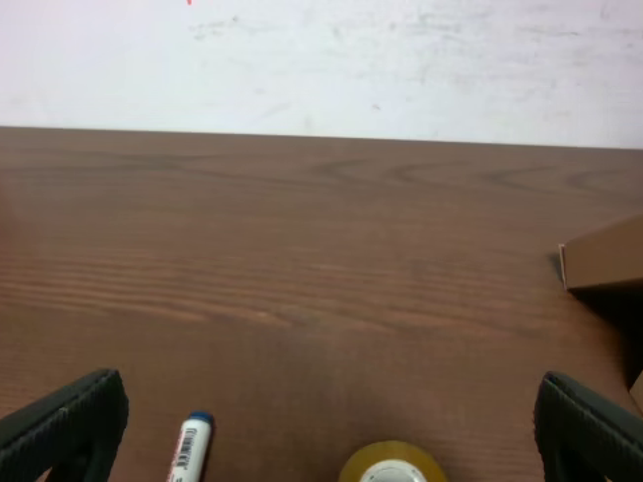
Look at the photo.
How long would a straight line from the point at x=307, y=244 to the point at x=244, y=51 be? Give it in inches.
Approximately 10.6 in.
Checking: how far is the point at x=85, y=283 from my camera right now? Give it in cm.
Approximately 35.1 cm.
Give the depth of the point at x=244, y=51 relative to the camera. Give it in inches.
Approximately 20.3 in.
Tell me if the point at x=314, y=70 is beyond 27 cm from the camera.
Yes.
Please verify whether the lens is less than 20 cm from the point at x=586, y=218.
No.
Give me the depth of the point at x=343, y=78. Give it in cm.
Approximately 51.7 cm.
